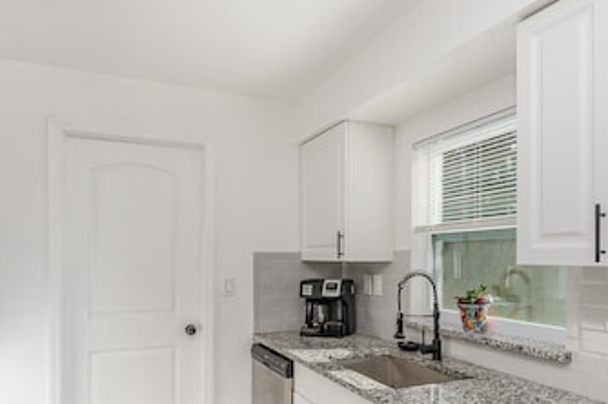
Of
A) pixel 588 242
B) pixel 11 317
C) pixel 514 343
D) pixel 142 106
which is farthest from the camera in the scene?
pixel 142 106

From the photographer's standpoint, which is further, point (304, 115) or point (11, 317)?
point (304, 115)

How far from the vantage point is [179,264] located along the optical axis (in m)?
2.96

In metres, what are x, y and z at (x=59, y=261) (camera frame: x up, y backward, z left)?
(-0.34, -2.62, 1.33)

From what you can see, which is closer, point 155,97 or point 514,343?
point 514,343

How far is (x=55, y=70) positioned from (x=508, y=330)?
271 centimetres

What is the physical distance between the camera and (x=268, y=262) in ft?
10.2

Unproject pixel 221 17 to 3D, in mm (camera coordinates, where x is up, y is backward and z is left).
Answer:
(787, -2225, 359)

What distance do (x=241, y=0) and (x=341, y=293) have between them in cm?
168

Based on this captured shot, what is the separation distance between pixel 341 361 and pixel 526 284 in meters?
0.91

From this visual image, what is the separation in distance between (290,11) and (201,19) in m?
0.40

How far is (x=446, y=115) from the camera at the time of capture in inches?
97.0

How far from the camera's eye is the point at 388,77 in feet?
7.36

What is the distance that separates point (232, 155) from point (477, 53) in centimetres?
170

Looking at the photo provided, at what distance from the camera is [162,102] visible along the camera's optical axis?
3.00 m

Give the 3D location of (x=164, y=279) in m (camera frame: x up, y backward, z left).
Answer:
(-0.49, -2.92, 0.85)

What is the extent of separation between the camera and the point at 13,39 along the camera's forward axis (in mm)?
2445

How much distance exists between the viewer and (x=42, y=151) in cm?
269

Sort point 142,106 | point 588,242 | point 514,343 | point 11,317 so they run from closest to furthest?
1. point 588,242
2. point 514,343
3. point 11,317
4. point 142,106

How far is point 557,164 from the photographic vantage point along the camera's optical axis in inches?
57.2

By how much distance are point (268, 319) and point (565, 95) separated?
2.18 meters

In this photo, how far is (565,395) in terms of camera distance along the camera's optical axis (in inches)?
63.1

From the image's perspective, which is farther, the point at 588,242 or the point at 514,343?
the point at 514,343
